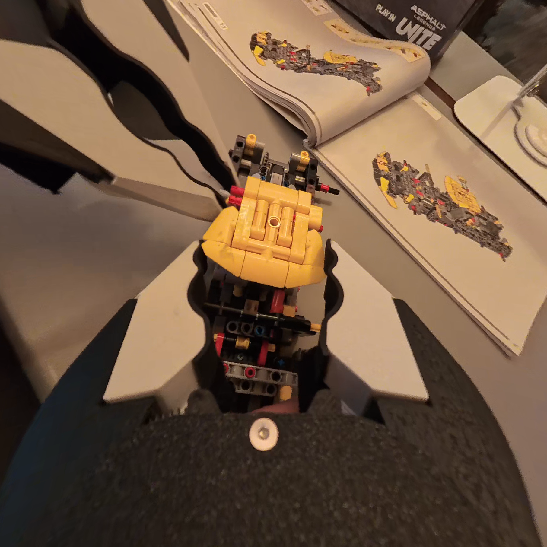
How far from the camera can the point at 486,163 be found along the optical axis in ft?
0.95

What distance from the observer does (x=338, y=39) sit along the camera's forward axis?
1.006 feet

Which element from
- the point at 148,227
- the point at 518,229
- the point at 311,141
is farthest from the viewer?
the point at 518,229

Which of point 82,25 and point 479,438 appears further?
point 82,25

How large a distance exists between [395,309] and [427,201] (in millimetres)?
222

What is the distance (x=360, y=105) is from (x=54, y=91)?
25.7 centimetres

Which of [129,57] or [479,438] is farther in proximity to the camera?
[129,57]

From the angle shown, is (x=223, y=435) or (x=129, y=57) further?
(x=129, y=57)

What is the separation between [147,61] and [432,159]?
0.29m

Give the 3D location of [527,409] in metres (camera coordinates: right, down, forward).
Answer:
(0.206, 0.110, 0.205)

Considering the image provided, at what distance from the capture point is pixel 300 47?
0.29 metres

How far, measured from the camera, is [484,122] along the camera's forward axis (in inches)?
12.44

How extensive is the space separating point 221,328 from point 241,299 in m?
0.02

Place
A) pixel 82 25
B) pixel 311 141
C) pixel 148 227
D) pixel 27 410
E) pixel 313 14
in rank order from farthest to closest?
pixel 313 14
pixel 311 141
pixel 148 227
pixel 27 410
pixel 82 25

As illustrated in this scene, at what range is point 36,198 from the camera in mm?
175

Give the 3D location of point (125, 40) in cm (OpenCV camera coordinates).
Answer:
(-5.6, -8.7, 8.7)

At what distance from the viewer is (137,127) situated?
0.438ft

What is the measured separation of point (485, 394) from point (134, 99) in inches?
12.25

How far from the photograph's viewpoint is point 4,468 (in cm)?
11.6

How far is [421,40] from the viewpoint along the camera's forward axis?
0.31 m

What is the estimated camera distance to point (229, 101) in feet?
0.80

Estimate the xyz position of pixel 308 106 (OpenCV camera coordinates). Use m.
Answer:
(0.032, -0.156, 0.223)

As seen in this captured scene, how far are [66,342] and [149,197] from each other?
12.0 cm
